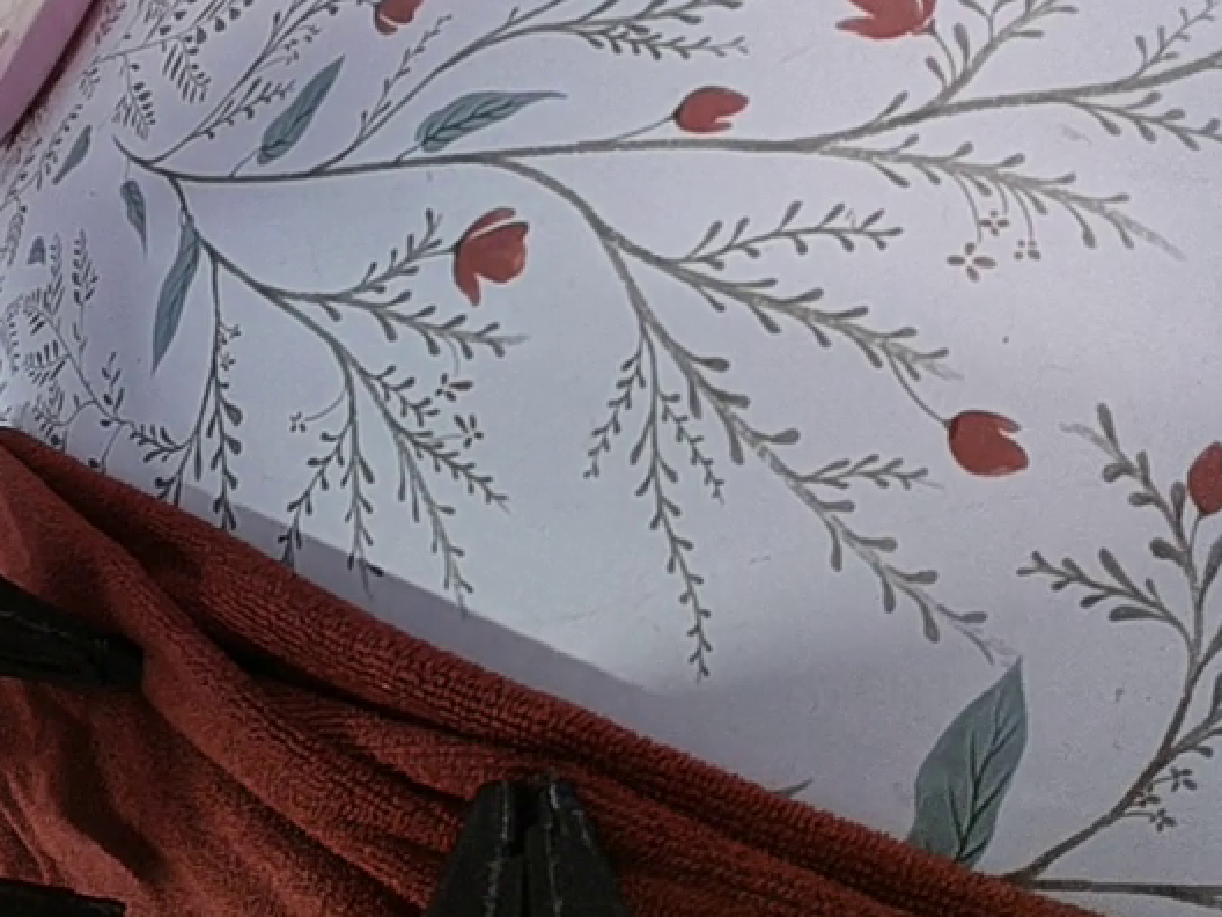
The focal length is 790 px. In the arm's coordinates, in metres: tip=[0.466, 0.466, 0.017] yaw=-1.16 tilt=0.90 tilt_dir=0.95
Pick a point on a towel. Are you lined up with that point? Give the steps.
Towel: pixel (267, 802)
Spot straight below the gripper: (554, 798)
Offset right in the picture ≈ -0.048 m
Offset up in the picture ≈ -0.005 m
Picture right, in the arm's axes = (cos(yaw), sin(yaw)) = (cos(-1.16), sin(-1.16)) = (0.399, -0.917)
Picture up, in the arm's axes = (-sin(yaw), cos(yaw)) = (0.917, 0.399)
Move = offset right × picture right + offset up × picture up = -0.048 × (0.399, -0.917) + (-0.005) × (0.917, 0.399) = (-0.024, 0.042) m
Target = tip + move = (0.466, 0.466) + (-0.024, 0.042) = (0.442, 0.508) m
Distance to move = √((-0.024)² + 0.042²) = 0.048 m
Lined up (within 0.02 m)? 0.048 ≥ 0.02, so no
